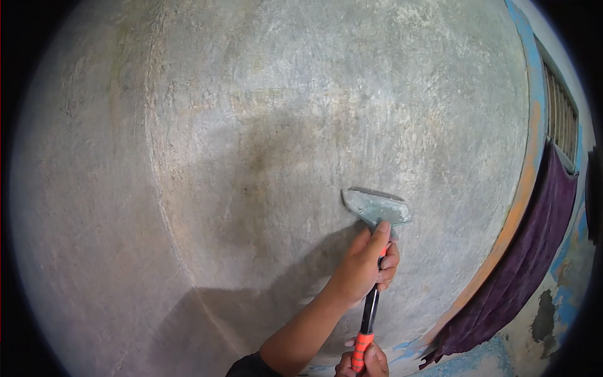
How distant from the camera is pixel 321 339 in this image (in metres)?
0.246

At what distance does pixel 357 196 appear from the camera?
0.841 feet

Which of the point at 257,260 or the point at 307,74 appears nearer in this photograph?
the point at 307,74

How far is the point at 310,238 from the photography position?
0.303 m

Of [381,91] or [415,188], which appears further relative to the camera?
[415,188]

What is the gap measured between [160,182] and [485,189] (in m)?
0.603

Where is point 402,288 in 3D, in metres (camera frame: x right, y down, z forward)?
(0.212, 0.206, 0.353)

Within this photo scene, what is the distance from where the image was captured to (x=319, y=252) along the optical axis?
1.032ft

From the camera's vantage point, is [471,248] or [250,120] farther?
[471,248]

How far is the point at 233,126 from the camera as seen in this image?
0.780ft

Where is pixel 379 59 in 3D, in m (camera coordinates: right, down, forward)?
(0.093, -0.173, 0.188)

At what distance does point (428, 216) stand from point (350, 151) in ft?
0.582

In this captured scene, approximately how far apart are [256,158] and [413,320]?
594 mm

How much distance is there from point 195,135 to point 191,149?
0.078ft

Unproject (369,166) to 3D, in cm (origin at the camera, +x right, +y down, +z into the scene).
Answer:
(8.6, -3.9, 25.0)

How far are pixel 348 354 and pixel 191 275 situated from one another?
38.0cm

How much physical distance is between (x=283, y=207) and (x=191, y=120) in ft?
0.637

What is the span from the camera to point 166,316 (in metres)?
0.273

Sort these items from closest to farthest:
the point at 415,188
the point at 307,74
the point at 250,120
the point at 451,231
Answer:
the point at 307,74 → the point at 250,120 → the point at 415,188 → the point at 451,231

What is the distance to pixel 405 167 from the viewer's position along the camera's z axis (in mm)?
246

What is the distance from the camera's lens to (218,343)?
492mm

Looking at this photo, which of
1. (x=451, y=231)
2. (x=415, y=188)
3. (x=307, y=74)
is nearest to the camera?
(x=307, y=74)

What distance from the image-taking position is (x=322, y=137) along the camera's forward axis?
238mm
